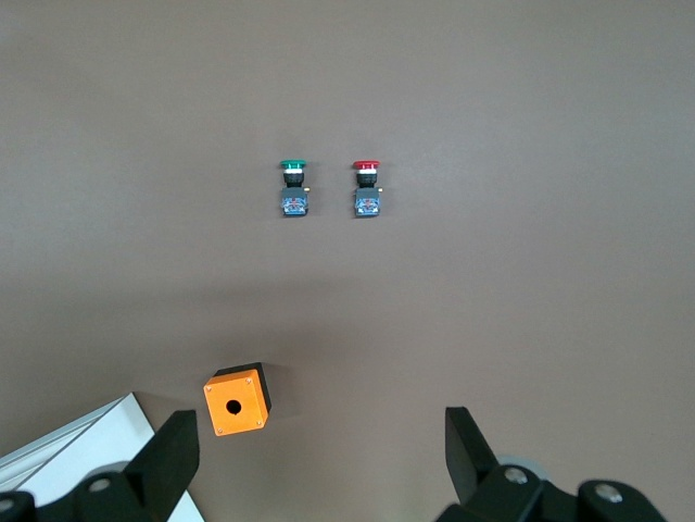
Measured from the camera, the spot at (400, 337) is 65 cm away.
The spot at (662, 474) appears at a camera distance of 67 cm.
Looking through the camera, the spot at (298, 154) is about 62 cm away.
